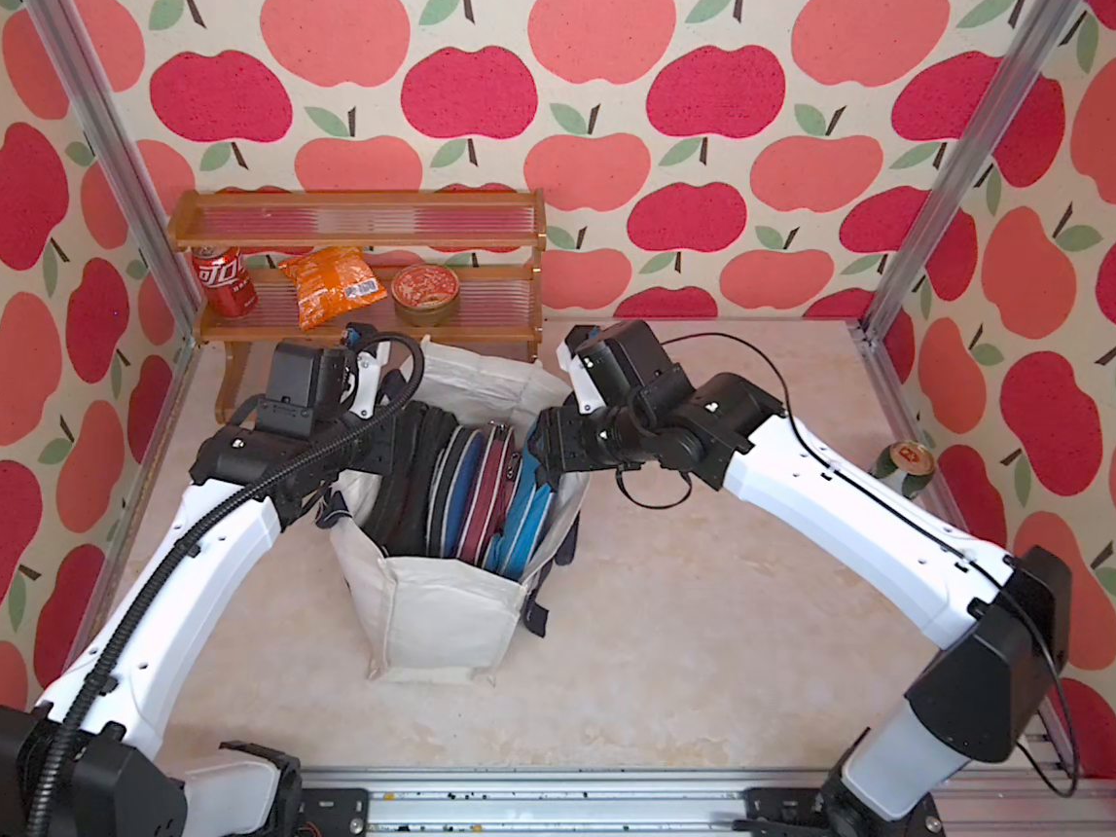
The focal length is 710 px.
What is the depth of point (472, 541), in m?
0.797
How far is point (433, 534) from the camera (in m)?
0.799
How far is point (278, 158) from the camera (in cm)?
103.6
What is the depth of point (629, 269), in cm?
120.1
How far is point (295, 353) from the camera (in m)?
0.587
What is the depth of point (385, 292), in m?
1.024
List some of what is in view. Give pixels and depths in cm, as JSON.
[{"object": "round gold red tin", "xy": [421, 294], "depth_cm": 100.5}, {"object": "red soda can", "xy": [224, 279], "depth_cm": 96.3}, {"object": "orange snack bag", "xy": [331, 282], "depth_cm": 101.2}]
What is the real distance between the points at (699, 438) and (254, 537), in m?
0.338
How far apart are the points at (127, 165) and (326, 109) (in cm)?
29.8
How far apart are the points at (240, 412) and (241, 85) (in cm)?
56.3
